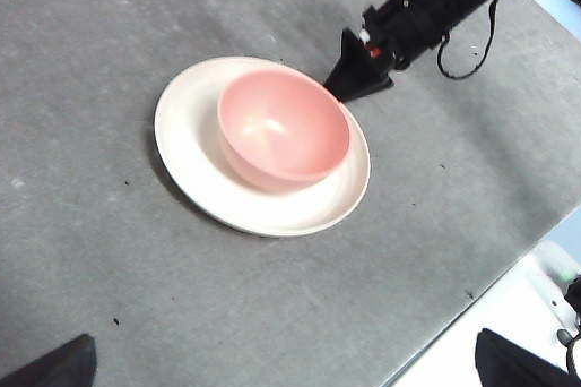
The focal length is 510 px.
Operator: Is the plate at (194, 143) to the left or right of the gripper in the image?
Robot: Left
Operator: From the camera's view, to reach the plate at (194, 143), which way must the bowl at (282, 129) travel horizontally?
Robot: Left
